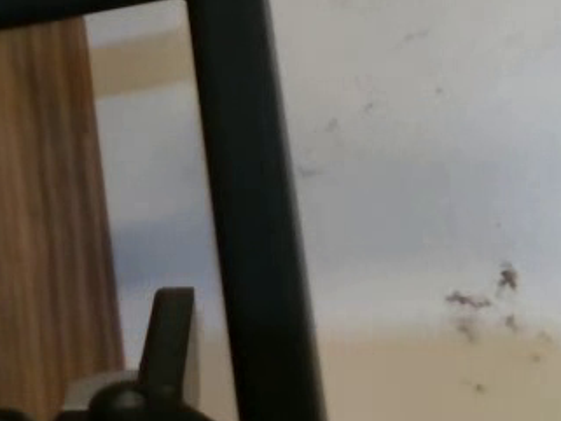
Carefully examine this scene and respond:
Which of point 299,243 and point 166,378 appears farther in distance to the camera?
point 299,243

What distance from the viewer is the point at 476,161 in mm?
253

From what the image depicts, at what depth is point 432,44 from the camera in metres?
0.257

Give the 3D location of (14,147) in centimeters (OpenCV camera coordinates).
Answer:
(-5.3, -1.3, 21.0)

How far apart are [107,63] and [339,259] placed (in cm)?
7.9

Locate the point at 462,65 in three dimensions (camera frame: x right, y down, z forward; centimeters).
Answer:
(4.4, -3.5, 25.5)

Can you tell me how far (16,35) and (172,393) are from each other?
0.364ft

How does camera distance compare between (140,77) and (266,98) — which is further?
(140,77)

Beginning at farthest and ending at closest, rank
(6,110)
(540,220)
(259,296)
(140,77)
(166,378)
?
(140,77), (540,220), (6,110), (259,296), (166,378)

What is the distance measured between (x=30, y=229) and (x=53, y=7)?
1.77 inches

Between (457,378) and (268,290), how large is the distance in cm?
8.1

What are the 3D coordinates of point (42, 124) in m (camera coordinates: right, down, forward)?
(-0.052, -0.019, 0.228)

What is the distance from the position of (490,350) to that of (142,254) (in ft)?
0.286

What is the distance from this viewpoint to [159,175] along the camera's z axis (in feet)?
0.877

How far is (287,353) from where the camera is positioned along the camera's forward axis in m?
0.186

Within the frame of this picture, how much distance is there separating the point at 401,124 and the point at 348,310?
0.153ft

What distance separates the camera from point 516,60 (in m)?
0.253

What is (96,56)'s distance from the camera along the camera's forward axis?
0.272 m

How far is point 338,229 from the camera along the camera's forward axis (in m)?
0.258

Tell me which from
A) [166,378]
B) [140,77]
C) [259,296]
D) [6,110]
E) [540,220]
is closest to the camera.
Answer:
[166,378]

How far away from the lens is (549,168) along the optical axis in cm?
25.0

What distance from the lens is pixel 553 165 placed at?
0.250m

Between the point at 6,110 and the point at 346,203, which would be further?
the point at 346,203
